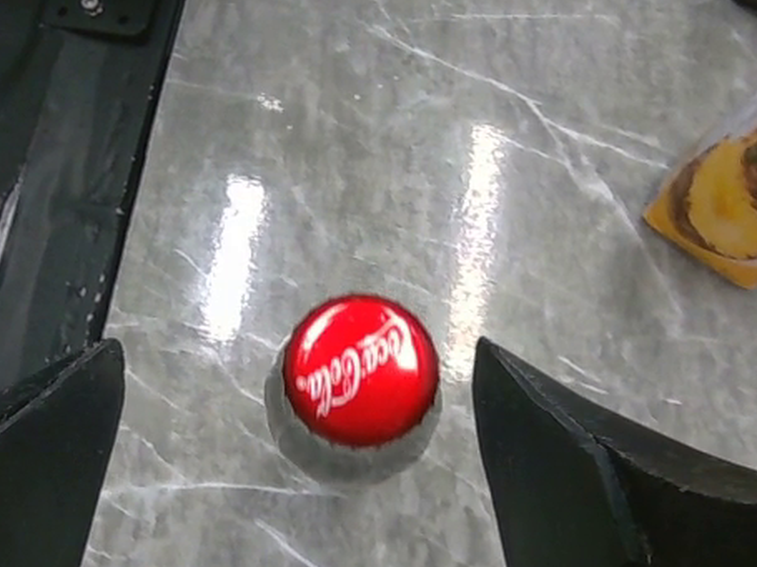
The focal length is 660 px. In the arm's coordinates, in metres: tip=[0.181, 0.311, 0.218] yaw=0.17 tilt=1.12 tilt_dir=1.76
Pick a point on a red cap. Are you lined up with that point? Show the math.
Red cap: at (361, 354)
Going straight down, the gripper lands at: (293, 357)
Error right in the image ≈ 0.015 m
Error up in the image ≈ -0.004 m
Image right, in the arm's axes = (cos(yaw), sin(yaw)) = (cos(0.17), sin(0.17)) = (0.986, 0.169)
Image up, in the arm's axes = (-sin(yaw), cos(yaw)) = (-0.169, 0.986)
Move = error right * image right + error up * image up = 0.015 * (0.986, 0.169) + (-0.004) * (-0.169, 0.986) = (0.015, -0.001) m
New position = tip + move = (0.181, 0.311) + (0.015, -0.001) = (0.196, 0.310) m
Distance to move = sqrt(0.015^2 + (-0.001)^2) = 0.015 m
Lined up (within 0.02 m)? 0.015 < 0.02, so yes
